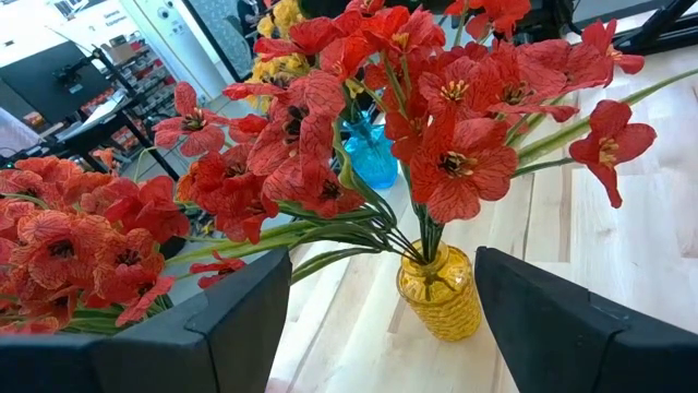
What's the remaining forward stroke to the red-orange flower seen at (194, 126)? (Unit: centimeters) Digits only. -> 5.7
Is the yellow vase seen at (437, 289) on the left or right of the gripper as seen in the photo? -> right
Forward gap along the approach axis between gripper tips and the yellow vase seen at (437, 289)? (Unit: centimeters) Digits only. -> 17.2
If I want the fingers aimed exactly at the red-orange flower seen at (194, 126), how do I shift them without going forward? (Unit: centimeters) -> left 7.9 / up 3.3
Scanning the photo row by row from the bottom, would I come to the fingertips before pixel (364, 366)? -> no
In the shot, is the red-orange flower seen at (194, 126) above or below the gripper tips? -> above
